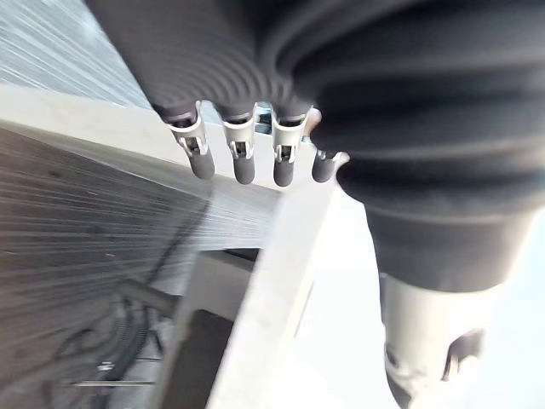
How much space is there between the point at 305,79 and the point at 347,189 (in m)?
0.034

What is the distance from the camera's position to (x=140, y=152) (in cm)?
33.1

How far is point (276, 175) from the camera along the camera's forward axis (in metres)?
0.179

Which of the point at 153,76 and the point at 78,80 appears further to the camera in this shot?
the point at 78,80

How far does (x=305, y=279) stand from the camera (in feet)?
0.860

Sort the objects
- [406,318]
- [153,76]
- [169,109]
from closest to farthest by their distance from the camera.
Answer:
[153,76]
[169,109]
[406,318]

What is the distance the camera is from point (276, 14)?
5.0cm

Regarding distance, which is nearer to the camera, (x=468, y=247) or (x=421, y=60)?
(x=421, y=60)

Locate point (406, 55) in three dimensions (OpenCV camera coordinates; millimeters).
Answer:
(23, -28, 46)

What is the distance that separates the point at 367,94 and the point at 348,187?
0.095ft

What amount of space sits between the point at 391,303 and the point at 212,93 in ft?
0.392

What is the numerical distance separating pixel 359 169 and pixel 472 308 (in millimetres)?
113

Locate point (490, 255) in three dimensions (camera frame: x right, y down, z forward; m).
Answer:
(0.062, 0.013, 0.075)

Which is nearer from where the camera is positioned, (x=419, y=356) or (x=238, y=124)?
(x=419, y=356)

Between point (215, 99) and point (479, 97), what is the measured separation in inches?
2.52

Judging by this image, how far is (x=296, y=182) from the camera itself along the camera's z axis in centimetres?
19.1

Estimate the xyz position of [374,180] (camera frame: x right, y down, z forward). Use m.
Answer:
(0.026, -0.008, 0.071)

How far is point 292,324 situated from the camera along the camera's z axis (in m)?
0.266

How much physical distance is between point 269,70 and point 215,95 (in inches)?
0.76

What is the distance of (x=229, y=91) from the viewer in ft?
0.237

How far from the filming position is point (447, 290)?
4.60 inches

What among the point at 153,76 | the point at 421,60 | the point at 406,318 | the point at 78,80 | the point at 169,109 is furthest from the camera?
the point at 78,80

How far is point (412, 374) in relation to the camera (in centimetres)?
11.8
